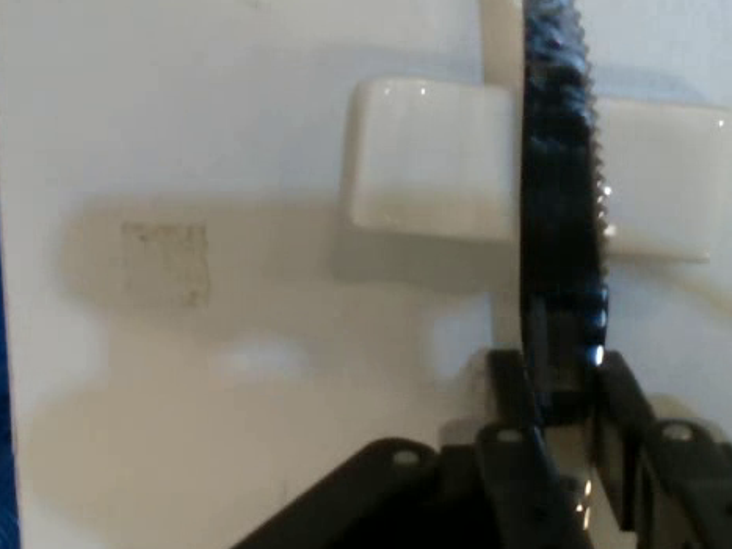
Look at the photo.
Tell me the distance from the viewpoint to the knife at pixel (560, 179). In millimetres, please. Around 175 mm.
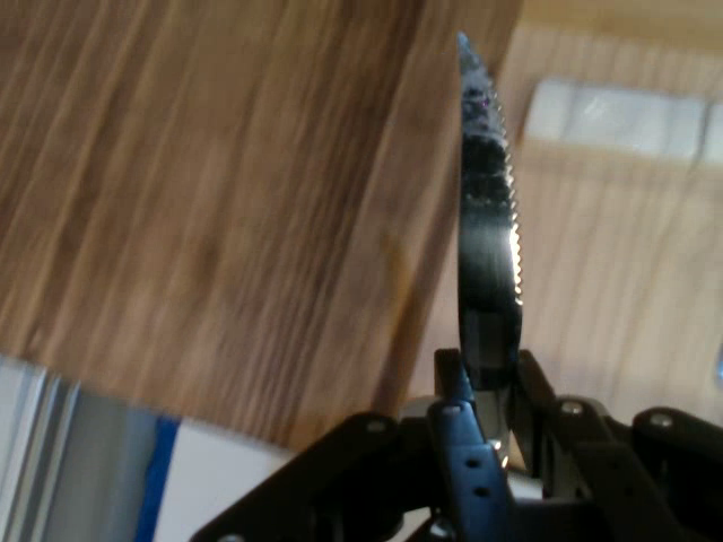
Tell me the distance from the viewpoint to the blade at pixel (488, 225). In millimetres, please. Around 163 mm.
